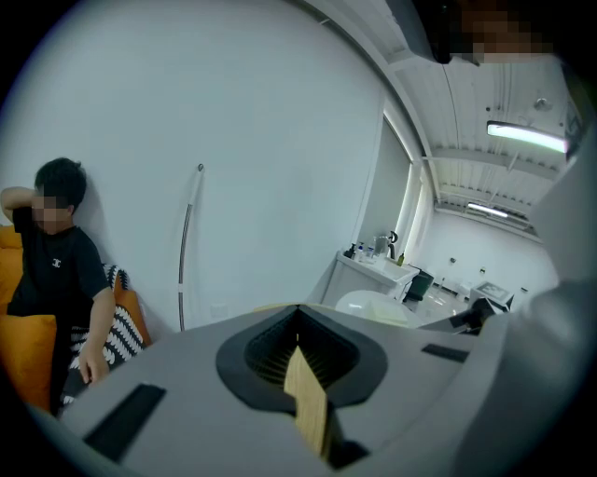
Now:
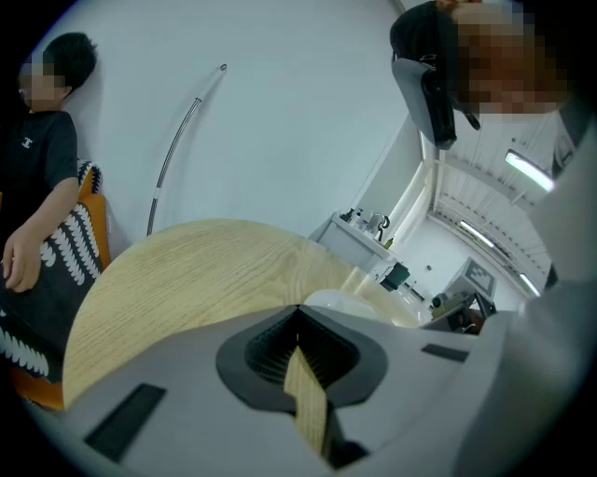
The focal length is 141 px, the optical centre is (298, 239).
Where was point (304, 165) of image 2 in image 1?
[298, 224]
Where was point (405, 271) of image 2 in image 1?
[426, 278]
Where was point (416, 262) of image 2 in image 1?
[438, 259]
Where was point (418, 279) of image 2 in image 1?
[445, 275]
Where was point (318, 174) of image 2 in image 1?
[313, 226]
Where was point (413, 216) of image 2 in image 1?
[421, 216]
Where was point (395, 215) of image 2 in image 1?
[401, 226]
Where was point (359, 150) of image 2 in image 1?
[345, 188]
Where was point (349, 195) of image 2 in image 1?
[347, 228]
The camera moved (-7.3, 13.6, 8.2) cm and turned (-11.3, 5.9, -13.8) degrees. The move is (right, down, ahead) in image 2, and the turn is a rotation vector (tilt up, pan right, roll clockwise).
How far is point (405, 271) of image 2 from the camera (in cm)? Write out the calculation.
Match in image 1: (426, 278)
Lens distortion: too large to triangulate
Estimated depth: about 148.6 cm
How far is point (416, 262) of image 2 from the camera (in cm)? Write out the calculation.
Match in image 1: (438, 259)
Lens distortion: too large to triangulate
Estimated depth: about 381.7 cm
